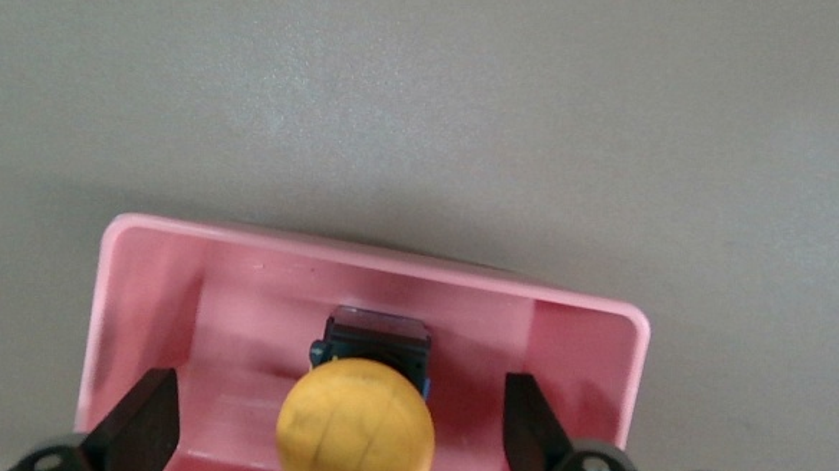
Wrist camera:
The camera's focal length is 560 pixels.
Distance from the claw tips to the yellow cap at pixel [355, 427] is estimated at 33 millimetres.
